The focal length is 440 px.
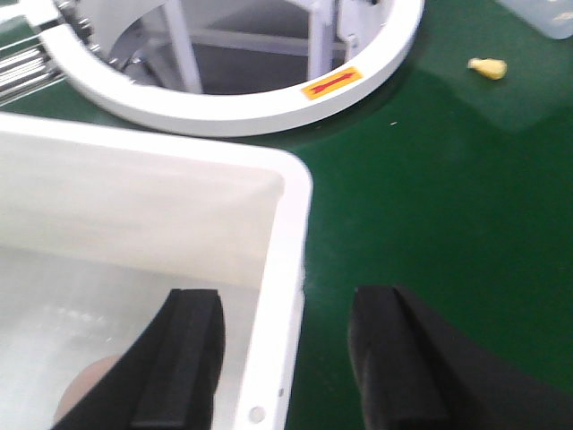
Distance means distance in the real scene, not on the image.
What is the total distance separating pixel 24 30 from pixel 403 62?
1.868 feet

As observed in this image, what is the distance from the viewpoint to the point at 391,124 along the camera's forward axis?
1.876 feet

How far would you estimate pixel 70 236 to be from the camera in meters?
0.396

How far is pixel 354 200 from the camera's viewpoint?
513mm

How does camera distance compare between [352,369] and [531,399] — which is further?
[352,369]

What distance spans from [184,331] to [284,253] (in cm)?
13.8

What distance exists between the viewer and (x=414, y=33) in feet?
2.021

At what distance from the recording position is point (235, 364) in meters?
0.393

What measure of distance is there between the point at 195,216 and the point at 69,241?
159mm

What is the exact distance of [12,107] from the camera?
60.4 cm

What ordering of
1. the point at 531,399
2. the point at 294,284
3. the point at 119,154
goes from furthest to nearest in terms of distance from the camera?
the point at 119,154 → the point at 294,284 → the point at 531,399

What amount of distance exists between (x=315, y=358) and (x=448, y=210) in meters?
0.224

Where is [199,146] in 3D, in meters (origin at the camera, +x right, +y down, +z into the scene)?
(-0.051, -0.033, 0.263)

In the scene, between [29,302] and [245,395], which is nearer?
[245,395]

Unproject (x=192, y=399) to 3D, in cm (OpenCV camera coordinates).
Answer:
(-1.6, 3.3, 7.6)

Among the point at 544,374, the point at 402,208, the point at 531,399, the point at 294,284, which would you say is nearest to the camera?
the point at 531,399

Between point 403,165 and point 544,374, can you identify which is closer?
point 544,374

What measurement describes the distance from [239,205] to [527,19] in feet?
1.972

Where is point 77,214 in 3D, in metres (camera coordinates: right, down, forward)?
(-0.164, 0.009, 0.354)

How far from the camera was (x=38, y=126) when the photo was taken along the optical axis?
272mm

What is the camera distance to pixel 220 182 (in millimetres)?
277

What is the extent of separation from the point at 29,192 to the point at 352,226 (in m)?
0.311

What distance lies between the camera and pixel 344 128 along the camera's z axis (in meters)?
0.570
